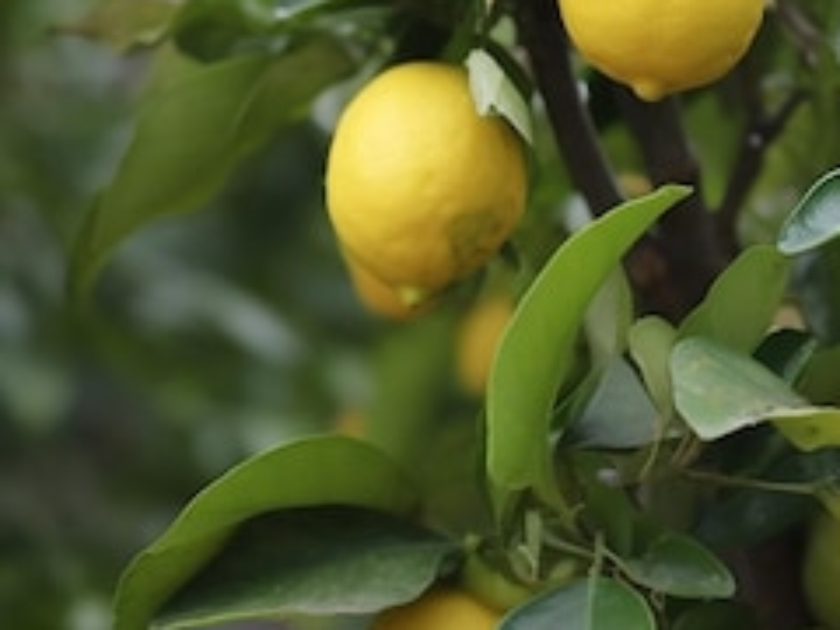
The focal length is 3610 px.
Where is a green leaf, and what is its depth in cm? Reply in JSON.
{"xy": [554, 344], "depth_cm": 100.4}
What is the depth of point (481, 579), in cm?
106.5
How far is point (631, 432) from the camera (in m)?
1.039
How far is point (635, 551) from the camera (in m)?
1.052
